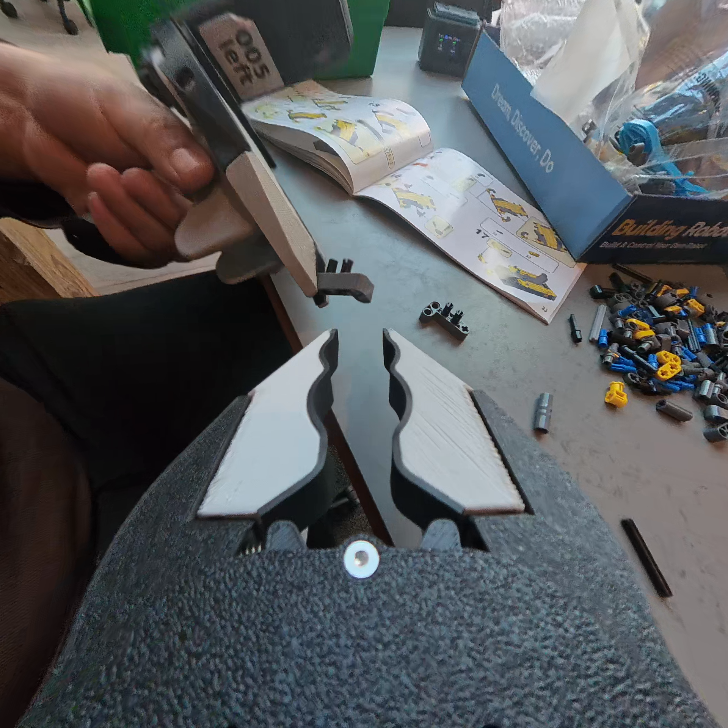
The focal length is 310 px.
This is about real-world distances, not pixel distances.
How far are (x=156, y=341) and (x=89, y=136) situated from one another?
0.530ft

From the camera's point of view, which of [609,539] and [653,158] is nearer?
[609,539]

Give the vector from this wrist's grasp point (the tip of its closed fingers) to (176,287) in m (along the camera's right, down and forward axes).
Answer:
(-0.194, -0.066, 0.165)

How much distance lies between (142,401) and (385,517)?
225 millimetres

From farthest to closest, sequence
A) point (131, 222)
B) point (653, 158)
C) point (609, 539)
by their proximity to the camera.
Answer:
point (653, 158)
point (131, 222)
point (609, 539)

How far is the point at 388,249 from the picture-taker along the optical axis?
23.1cm

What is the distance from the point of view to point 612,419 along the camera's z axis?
0.184 m

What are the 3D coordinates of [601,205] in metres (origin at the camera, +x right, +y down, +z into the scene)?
(0.177, -0.118, 0.228)

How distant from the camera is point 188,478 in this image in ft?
0.227

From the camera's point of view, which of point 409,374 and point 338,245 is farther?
point 338,245

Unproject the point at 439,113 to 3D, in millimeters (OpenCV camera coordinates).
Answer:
(89, -298, 363)

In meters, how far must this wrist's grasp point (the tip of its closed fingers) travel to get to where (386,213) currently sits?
0.150

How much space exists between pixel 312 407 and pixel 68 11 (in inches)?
135.36

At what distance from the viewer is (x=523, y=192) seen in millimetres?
303

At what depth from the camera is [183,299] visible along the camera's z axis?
308 mm

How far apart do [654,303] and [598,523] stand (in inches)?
10.36

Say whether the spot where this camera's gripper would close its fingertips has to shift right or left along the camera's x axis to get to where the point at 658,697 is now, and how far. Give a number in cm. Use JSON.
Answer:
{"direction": "right", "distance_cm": 4.0}

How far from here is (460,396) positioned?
95 mm

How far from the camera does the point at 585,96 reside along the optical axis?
242 mm

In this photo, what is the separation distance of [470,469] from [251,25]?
24.1cm

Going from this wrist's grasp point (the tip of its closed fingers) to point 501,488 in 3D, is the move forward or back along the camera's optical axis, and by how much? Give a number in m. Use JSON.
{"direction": "back", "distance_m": 0.085}

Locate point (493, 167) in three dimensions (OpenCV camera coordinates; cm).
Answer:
(13.4, -20.5, 31.8)

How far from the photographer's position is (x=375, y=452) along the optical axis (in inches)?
6.01

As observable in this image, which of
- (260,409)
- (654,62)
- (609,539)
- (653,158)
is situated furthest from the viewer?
(654,62)

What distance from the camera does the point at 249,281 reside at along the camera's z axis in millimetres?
329

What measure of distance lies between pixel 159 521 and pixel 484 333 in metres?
0.194

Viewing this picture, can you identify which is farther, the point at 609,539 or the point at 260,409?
the point at 260,409
